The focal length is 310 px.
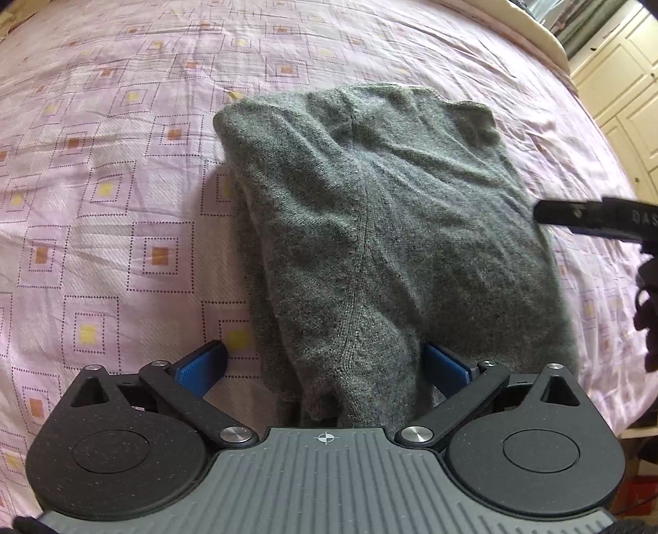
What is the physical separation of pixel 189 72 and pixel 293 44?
10.5 cm

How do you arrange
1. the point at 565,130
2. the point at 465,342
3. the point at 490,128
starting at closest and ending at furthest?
the point at 465,342, the point at 490,128, the point at 565,130

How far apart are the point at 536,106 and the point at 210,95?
19.40 inches

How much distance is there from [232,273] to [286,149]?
0.064 metres

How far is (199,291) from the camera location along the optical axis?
5.10 inches

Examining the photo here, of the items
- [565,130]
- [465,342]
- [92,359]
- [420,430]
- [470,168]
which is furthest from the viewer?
[565,130]

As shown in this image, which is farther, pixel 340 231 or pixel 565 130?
pixel 565 130

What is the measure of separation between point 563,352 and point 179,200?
0.793 ft

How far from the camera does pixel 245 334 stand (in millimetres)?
129

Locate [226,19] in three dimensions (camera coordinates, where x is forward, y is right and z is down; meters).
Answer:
(0.217, -0.098, -0.255)

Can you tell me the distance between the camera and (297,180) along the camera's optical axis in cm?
13.6

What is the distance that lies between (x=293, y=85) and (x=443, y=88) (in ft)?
0.582

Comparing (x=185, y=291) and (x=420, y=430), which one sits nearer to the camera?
(x=420, y=430)

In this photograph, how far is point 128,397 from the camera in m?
0.078

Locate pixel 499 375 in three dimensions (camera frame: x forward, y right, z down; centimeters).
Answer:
(8.2, 5.5, 3.2)

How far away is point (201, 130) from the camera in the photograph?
0.159 m

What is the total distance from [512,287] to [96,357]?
217mm

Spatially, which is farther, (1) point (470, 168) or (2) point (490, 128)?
(2) point (490, 128)

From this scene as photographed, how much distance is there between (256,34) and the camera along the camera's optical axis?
21.7 centimetres

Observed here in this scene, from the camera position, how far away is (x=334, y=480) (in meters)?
0.049

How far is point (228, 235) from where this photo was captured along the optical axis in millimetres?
141

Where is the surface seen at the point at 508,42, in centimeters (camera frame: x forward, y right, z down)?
(48.2, 44.5, -56.5)

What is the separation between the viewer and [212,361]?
0.364 ft
